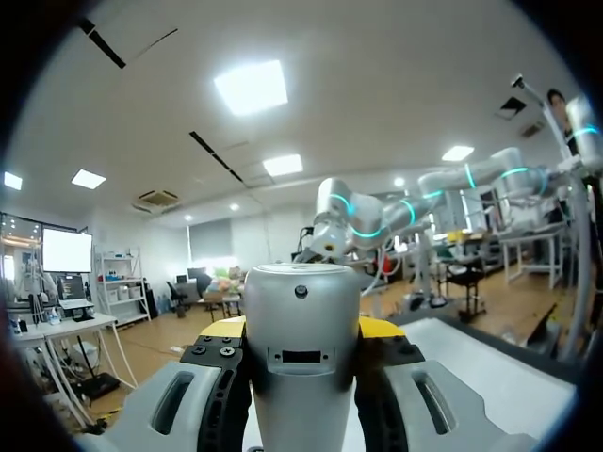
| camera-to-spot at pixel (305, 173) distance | 3.79m |
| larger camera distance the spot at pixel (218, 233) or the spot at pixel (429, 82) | the spot at pixel (218, 233) |
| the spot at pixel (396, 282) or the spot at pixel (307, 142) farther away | the spot at pixel (396, 282) |
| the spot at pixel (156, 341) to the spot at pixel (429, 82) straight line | 5.02m |
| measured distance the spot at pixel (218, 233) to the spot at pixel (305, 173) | 2.93m |
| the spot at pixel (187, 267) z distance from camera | 5.17m |
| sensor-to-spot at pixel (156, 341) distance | 2.09m |
